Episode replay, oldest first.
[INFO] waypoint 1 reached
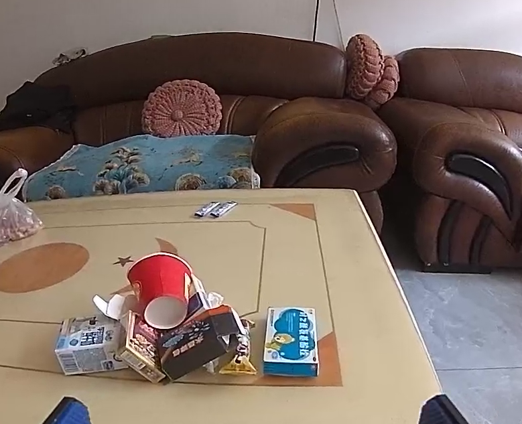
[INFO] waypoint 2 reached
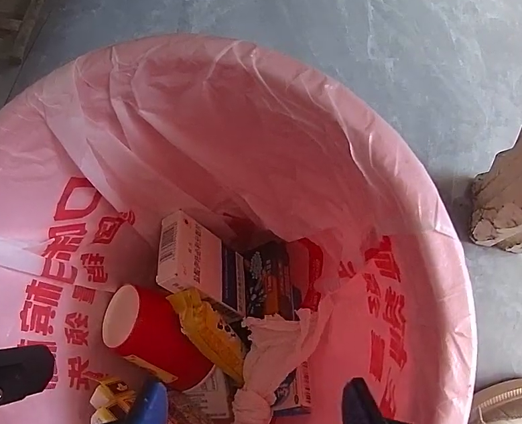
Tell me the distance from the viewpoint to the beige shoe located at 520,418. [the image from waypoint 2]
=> Roughly 27 cm.
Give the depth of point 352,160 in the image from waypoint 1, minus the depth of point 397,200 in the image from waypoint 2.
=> 124 cm.
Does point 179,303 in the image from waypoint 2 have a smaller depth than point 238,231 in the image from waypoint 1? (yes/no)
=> Yes.
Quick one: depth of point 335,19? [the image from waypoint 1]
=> Roughly 202 cm.
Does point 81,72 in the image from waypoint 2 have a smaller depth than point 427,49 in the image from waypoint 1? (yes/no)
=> Yes.
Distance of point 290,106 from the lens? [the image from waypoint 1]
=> Roughly 166 cm.
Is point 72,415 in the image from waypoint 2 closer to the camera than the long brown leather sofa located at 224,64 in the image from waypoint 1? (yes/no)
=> Yes.
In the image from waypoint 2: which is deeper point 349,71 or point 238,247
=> Point 349,71.
